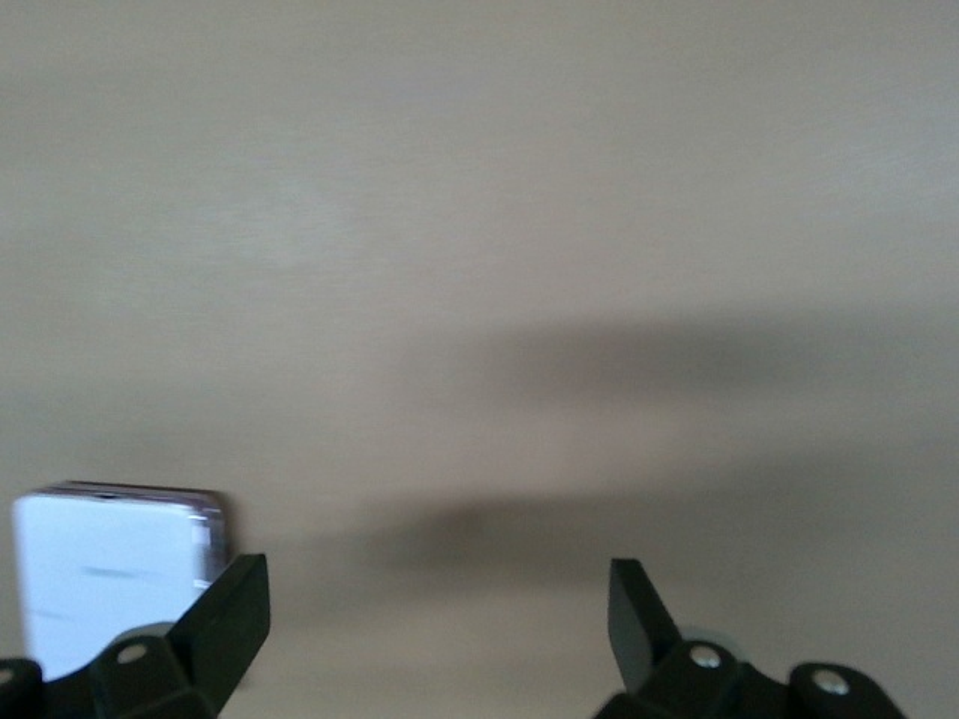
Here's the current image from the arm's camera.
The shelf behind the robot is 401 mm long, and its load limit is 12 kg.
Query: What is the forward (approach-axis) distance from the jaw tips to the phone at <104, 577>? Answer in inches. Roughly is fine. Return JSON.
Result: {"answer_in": 2}
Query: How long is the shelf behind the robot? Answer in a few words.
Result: 401 mm
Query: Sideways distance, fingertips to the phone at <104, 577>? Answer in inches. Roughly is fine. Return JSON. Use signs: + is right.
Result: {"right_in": -5}
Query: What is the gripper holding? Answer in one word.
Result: Nothing
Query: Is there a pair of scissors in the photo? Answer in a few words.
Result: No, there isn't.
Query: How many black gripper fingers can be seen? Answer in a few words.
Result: Two fingers
